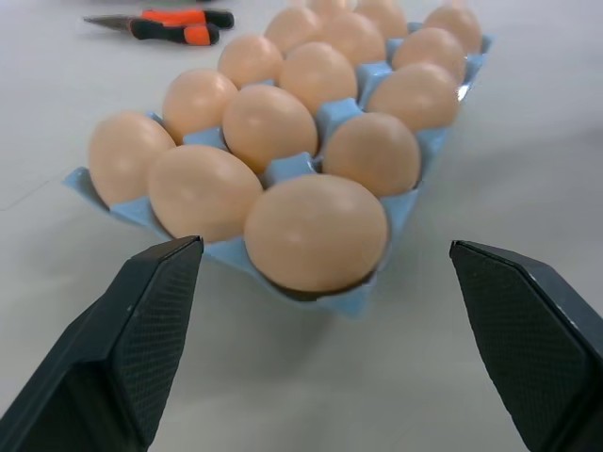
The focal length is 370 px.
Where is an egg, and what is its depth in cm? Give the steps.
Position in the image: (315, 235)
Edge pixels: (244, 233), (387, 233)
Size in pixels = 387 - 244 = 143 px
Real size: about 4.8 cm
Depth = focal length * real size / size in pixels = 370 * 4.8 / 143 = 12.4 cm
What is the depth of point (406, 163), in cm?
14.9
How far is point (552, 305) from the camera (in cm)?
6.4
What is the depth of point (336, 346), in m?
0.137
